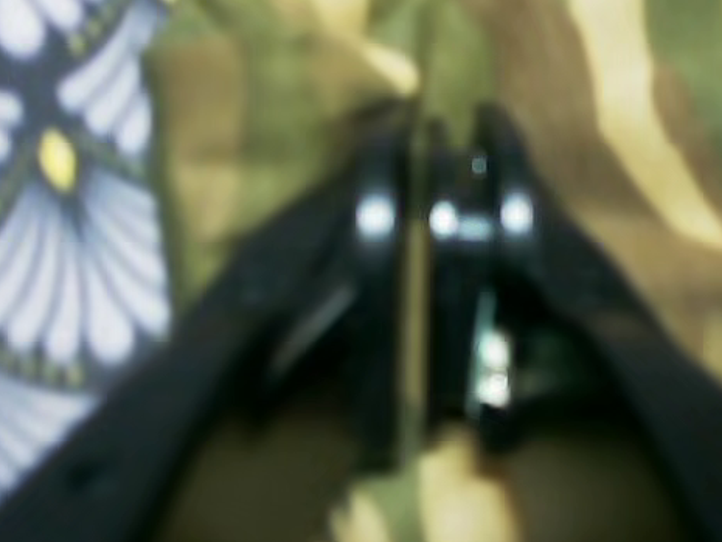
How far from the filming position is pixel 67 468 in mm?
67

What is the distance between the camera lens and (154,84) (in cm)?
10.9

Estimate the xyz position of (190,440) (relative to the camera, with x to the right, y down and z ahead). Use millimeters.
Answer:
(-13, 13, 69)

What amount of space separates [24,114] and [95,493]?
0.06 m

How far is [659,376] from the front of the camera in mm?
73

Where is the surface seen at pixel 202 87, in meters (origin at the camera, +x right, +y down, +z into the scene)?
(-0.020, -0.023, 0.107)

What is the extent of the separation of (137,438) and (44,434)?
0.05 metres

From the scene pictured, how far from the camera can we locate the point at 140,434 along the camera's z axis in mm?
70

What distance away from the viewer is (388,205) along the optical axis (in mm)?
95

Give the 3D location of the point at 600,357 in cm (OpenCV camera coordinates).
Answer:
(2.2, 0.8, 7.6)

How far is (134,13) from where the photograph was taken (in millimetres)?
109

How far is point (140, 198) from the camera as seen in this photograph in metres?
0.11

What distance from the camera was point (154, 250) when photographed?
0.11 meters

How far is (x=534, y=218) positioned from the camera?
0.09 m

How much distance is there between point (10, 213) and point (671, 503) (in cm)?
8.3
